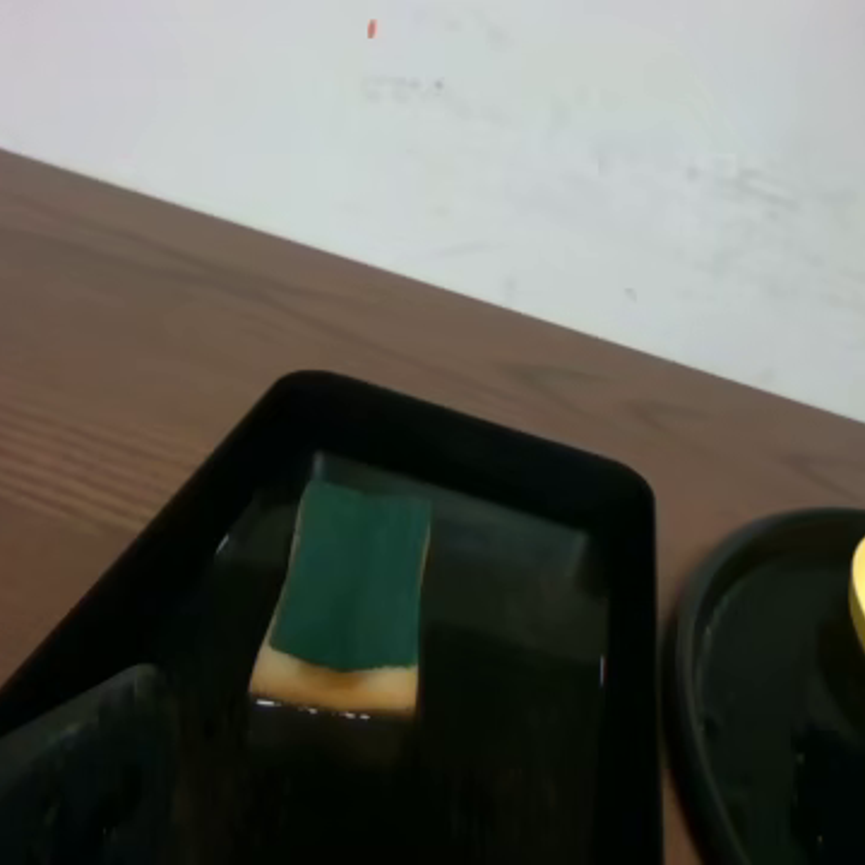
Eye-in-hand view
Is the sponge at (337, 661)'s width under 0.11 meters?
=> yes
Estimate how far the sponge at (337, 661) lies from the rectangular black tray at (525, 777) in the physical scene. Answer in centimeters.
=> 7.8 centimeters
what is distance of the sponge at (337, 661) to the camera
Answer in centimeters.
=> 26.0 centimeters
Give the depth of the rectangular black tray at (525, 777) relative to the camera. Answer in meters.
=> 0.274 meters
